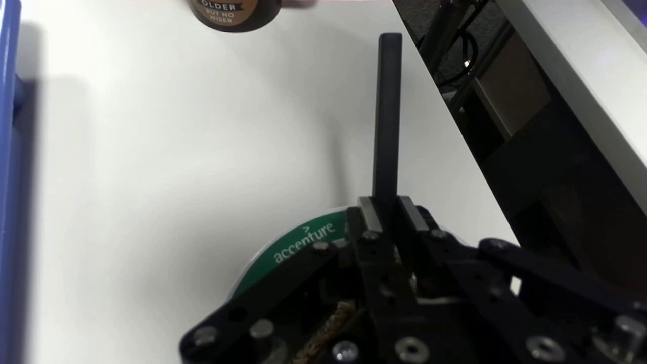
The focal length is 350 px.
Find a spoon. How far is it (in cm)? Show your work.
Location: (388, 110)
Endpoints: (384, 201), (391, 32)
Span in the image = sqrt((391 - 384)^2 + (201 - 32)^2) = 169 px
Real span ≈ 8.2 cm
Distance from the camera = focal length * real span / span in the image = 350 * 8.2 / 169 = 17.0 cm
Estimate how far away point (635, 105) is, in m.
0.286
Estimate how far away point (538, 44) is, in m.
0.327
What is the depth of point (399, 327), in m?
0.077
